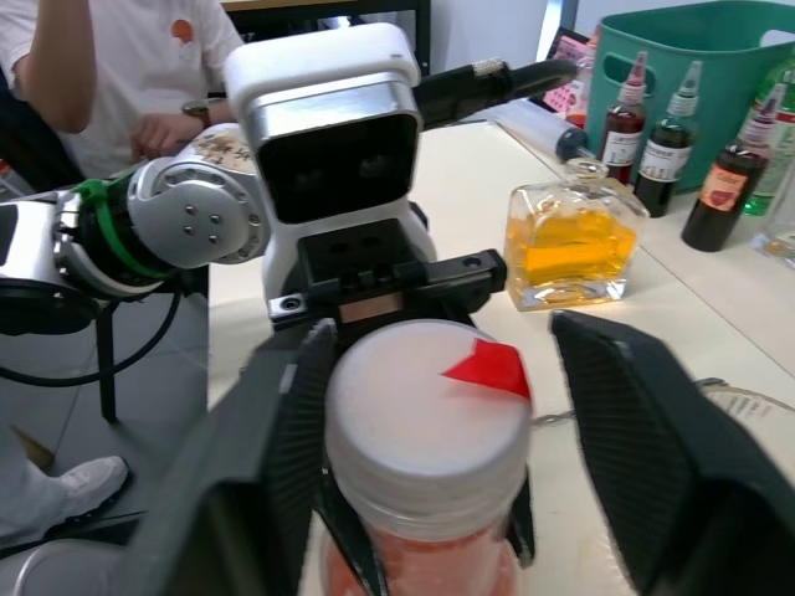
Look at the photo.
Given the square bottle, is the white cap at (427, 410) down or up from it in the picture?
[a] up
[b] down
Answer: b
Which way along the image's horizontal axis does the square bottle need to go to meet the white cap at (427, 410)? Choose left or right.
[a] right
[b] left
Answer: b
In comparison to the white cap at (427, 410), how is the square bottle placed relative to the camera: farther or closer?
[a] closer
[b] farther
Answer: b
With an aperture of 8.5 cm, is the gripper too narrow for the white cap at (427, 410)?
[a] No
[b] Yes
Answer: a
